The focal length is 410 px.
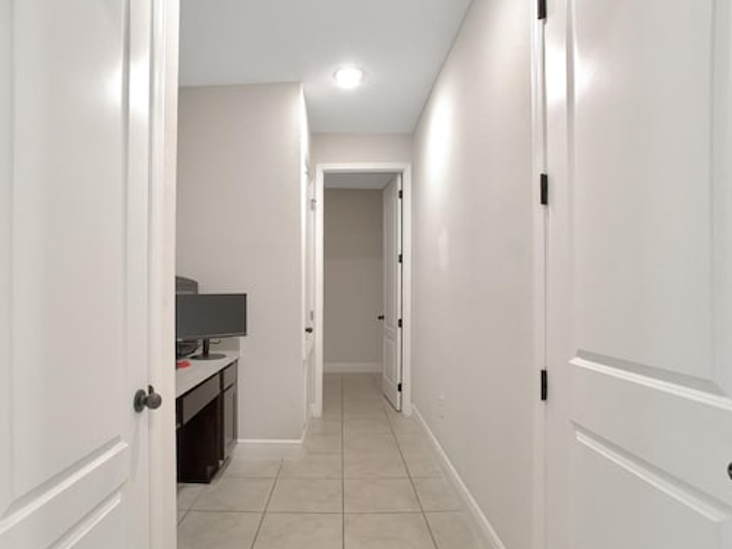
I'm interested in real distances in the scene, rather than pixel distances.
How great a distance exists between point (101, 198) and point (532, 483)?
5.39 feet

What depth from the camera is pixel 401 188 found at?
4350mm

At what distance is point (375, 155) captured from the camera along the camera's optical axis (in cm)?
423

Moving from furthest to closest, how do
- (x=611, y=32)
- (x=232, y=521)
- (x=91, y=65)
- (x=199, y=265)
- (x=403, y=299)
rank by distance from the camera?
(x=403, y=299), (x=199, y=265), (x=232, y=521), (x=611, y=32), (x=91, y=65)

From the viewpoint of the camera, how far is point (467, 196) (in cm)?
241

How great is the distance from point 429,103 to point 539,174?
2223 mm

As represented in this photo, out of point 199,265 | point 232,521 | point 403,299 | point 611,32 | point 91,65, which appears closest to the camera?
point 91,65

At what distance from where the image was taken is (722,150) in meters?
0.83

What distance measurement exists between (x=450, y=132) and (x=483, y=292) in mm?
1231

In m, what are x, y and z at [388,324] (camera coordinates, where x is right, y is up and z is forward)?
(0.25, -0.60, 4.88)

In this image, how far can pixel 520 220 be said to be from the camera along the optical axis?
1.69 meters

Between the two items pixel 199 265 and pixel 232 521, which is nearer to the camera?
pixel 232 521

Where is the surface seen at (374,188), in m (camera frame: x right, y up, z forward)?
(0.09, 1.31, 6.32)

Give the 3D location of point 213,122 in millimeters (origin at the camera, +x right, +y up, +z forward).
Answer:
(-1192, 1173, 3089)

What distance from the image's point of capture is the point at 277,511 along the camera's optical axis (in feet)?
7.28

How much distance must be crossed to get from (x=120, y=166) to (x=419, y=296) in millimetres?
3095

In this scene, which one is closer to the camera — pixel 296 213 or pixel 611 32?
pixel 611 32

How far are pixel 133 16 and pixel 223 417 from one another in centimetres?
229

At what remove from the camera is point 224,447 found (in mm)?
2617

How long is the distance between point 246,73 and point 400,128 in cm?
166

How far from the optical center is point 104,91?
0.93 metres

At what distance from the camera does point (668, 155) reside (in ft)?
3.10

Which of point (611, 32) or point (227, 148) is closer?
point (611, 32)
